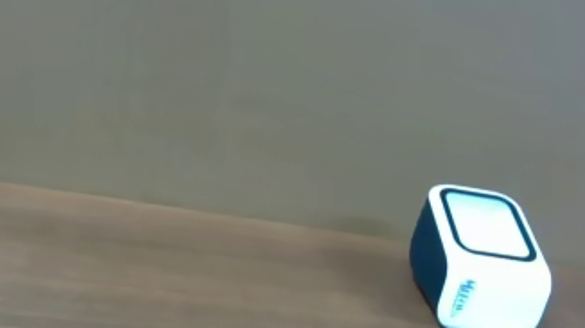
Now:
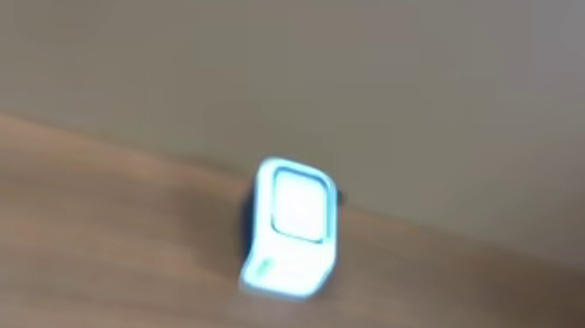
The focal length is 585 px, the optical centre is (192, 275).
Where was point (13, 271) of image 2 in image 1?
[156, 319]
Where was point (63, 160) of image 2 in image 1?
[195, 230]
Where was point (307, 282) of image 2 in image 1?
[525, 311]
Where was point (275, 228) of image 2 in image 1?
[465, 247]
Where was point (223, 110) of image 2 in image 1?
[363, 156]
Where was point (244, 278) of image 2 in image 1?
[441, 318]
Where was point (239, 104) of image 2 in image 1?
[381, 146]
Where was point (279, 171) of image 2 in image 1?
[446, 192]
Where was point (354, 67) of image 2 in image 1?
[506, 76]
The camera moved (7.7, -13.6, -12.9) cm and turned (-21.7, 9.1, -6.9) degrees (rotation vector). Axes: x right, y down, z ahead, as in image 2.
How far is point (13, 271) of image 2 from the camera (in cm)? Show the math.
Match in image 1: (156, 319)
Lens distortion: small
Without the rotation = (156, 319) rotated by (21.7, -9.1, 6.9) degrees = (65, 79)
Disparity in y = 79 - 271 = -192 px
Pixels from centre = 79 - 275 = -196 px
Depth = (focal length * move down - pixels from centre * move ahead) / disparity = (585 * (-13.6) - (-196) * (-12.9)) / (-192) = (-7956 - 2528.4) / (-192) = -10484.4 / (-192) = 54.6 cm
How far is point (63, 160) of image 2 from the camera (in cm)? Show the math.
Match in image 1: (195, 230)
Lens distortion: small
Without the rotation = (195, 230) rotated by (21.7, -9.1, 6.9) degrees = (116, -19)
Disparity in y = -19 - 160 = -179 px
Pixels from centre = -19 - 275 = -294 px
Depth = (focal length * move down - pixels from centre * move ahead) / disparity = (585 * (-13.6) - (-294) * (-12.9)) / (-179) = (-7956 - 3792.6) / (-179) = -11748.6 / (-179) = 65.6 cm
